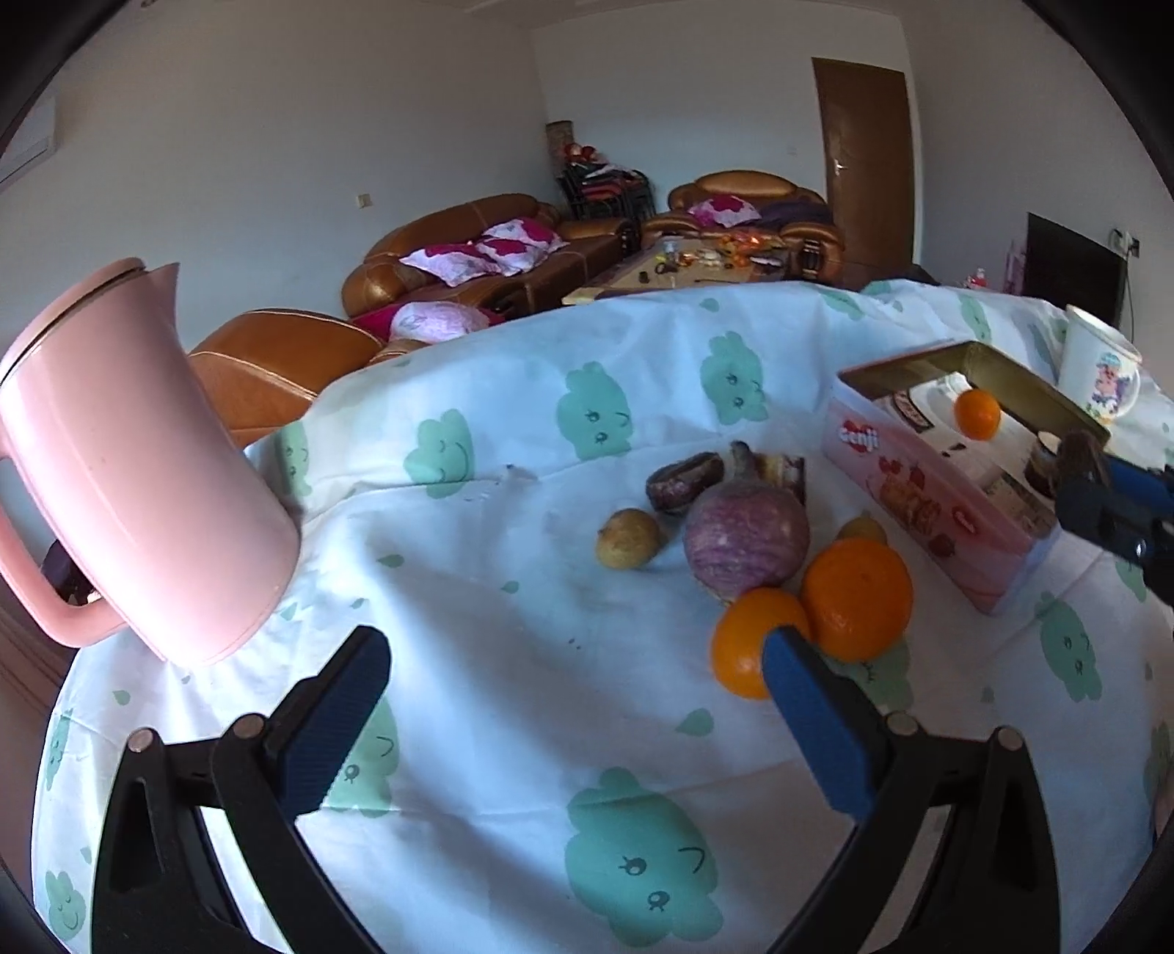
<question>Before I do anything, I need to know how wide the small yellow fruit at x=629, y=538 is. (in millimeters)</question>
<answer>I'd put it at 28mm.</answer>
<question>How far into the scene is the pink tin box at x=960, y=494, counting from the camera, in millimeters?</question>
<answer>Depth: 142mm.</answer>
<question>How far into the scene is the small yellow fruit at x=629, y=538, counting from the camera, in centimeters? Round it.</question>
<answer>Looks like 19cm.</answer>
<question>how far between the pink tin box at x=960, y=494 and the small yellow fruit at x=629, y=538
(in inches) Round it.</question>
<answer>About 6in.</answer>
